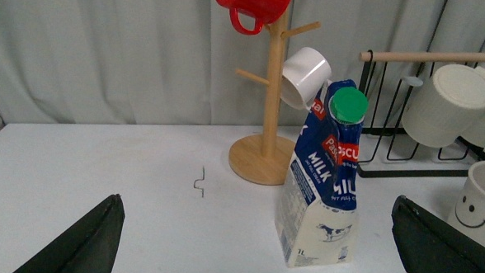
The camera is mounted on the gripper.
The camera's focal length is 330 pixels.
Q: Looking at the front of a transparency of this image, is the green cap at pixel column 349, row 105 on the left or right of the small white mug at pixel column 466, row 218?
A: Left
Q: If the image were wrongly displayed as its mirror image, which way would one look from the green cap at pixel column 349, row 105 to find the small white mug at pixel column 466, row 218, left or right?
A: Left
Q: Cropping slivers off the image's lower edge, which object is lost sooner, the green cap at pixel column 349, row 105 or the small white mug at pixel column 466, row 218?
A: The small white mug
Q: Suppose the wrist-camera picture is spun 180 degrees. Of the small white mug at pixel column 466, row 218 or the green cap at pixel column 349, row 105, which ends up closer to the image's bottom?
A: The green cap
